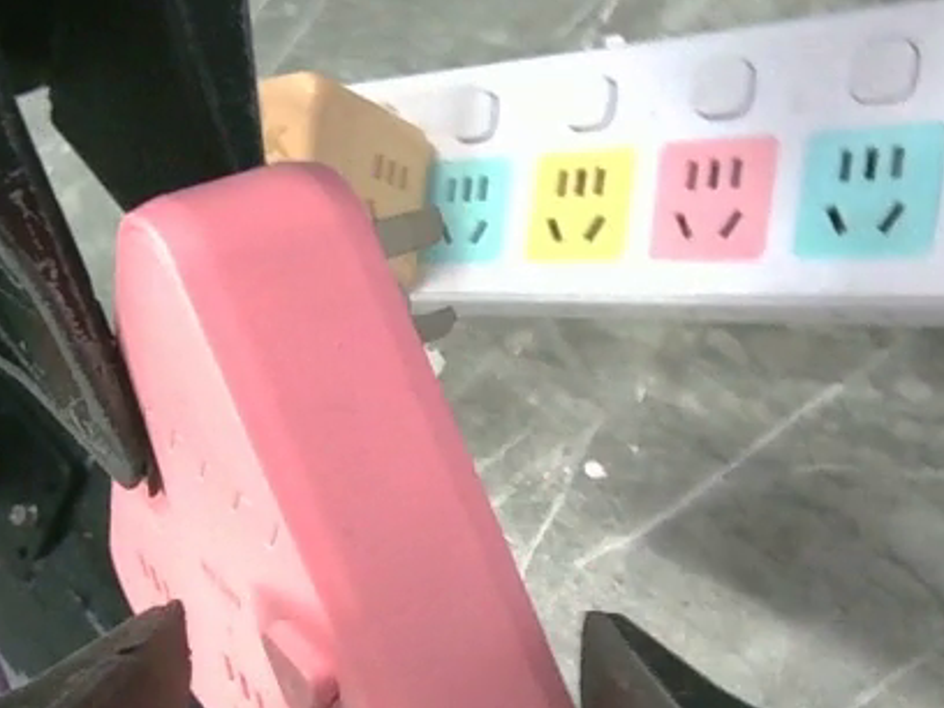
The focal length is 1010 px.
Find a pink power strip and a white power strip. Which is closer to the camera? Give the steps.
Pink power strip: pixel (315, 531), depth ≈ 13.3 cm
White power strip: pixel (887, 163), depth ≈ 25.4 cm
Depths: 13.3 < 25.4
Closer to the camera: pink power strip
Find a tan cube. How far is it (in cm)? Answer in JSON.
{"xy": [329, 128], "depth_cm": 29.7}
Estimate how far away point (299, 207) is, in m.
0.138
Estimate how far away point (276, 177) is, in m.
0.141
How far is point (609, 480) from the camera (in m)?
0.329
